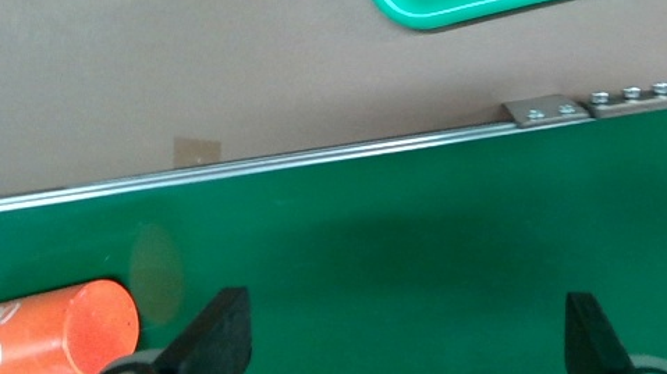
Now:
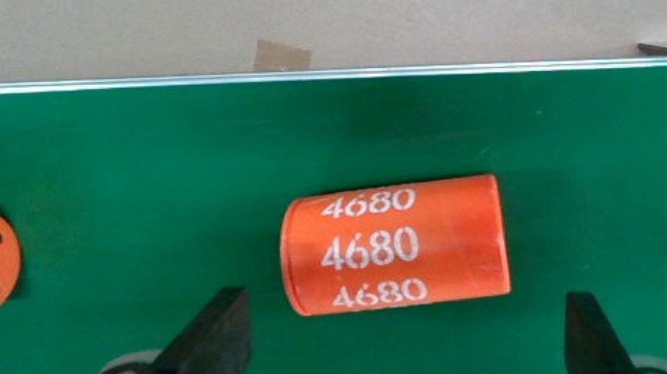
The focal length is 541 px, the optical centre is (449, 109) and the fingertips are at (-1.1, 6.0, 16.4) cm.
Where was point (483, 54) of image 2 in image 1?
[369, 129]
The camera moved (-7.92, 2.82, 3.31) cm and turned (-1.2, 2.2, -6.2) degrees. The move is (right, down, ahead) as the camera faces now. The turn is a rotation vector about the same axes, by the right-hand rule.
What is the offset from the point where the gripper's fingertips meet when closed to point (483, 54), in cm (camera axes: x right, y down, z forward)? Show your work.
In image 1: (369, 129)
Lens distortion: small
With the camera's turn undone = (369, 129) rotated by (1.2, -2.2, 6.2) degrees = (347, 108)
Shift in x = 347 - 483 = -136 px
Pixels from centre = 347 - 449 = -102 px
Depth = (focal length · move right - pixels from centre · move ahead) / shift = (541 · (-7.92) - (-102) · 3.31) / (-136) = (-4284.72 - (-337.62)) / (-136) = -3947.1 / (-136) = 29.0 cm
Right of the camera = (x - centre x) · depth / focal length = (483 - 449) · 29.0 / 541 = 1.8 cm
Down from the camera = (y - centre y) · depth / focal length = (54 - 109) · 29.0 / 541 = -2.9 cm
Offset = (right, down, depth) - fingertips = (1.8, -2.9, 29.0) - (-1.1, 6.0, 16.4) = (2.9, -8.9, 12.6) cm
Is that point where the fingertips would close? no
